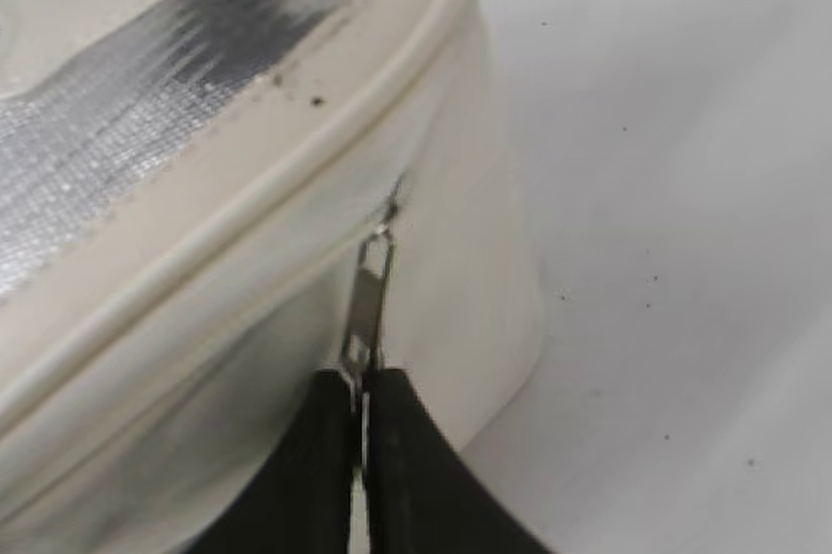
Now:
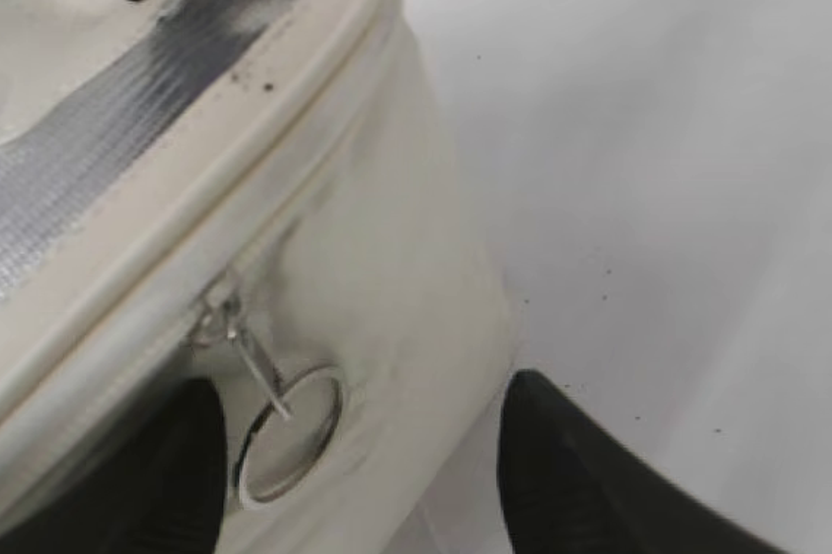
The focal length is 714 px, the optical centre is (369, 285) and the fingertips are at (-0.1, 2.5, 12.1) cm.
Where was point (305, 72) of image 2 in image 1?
[363, 94]
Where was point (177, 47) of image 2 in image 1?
[212, 15]
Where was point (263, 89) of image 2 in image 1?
[311, 103]
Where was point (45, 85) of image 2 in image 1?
[60, 33]
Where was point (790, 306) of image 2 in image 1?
out of view
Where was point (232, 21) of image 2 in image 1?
out of view
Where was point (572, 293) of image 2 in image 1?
[613, 297]
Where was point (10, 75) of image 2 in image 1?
[22, 11]
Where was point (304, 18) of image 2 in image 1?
[365, 17]
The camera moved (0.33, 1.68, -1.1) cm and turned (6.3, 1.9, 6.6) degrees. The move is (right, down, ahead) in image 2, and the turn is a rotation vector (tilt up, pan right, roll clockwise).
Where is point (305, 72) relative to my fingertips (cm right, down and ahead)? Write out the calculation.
Same point in image 1: (363, 94)
Lens distortion: small
Without the rotation = (363, 94) rotated by (-6.3, -1.9, -6.6) degrees = (323, 179)
Shift in y = 179 - 72 = 107 px
Pixels from centre = 179 - 285 = -106 px
Depth = (focal length * move down - pixels from centre * move ahead) / shift = (714 * 1.68 - (-106) * (-1.1)) / 107 = (1199.52 - 116.6) / 107 = 1082.92 / 107 = 10.1 cm
Right of the camera = (x - centre x) * depth / focal length = (305 - 369) * 10.1 / 714 = -0.9 cm
Down from the camera = (y - centre y) * depth / focal length = (72 - 285) * 10.1 / 714 = -3.0 cm
From the fingertips = (right, down, depth) - fingertips = (-0.9, -3.0, 10.1) - (-0.1, 2.5, 12.1) = (-0.8, -5.5, -2.0) cm
Is that point where the fingertips would close? no
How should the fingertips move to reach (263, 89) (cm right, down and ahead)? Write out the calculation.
Same point in image 1: (311, 103)
Lens distortion: small
Without the rotation = (311, 103) rotated by (-6.3, -1.9, -6.6) degrees = (273, 193)
Shift in y = 193 - 89 = 104 px
Pixels from centre = 193 - 285 = -92 px
Depth = (focal length * move down - pixels from centre * move ahead) / shift = (714 * 1.68 - (-92) * (-1.1)) / 104 = (1199.52 - 101.2) / 104 = 1098.32 / 104 = 10.6 cm
Right of the camera = (x - centre x) * depth / focal length = (263 - 369) * 10.6 / 714 = -1.6 cm
Down from the camera = (y - centre y) * depth / focal length = (89 - 285) * 10.6 / 714 = -2.9 cm
From the fingertips = (right, down, depth) - fingertips = (-1.6, -2.9, 10.6) - (-0.1, 2.5, 12.1) = (-1.5, -5.4, -1.5) cm
Is that point where the fingertips would close? no
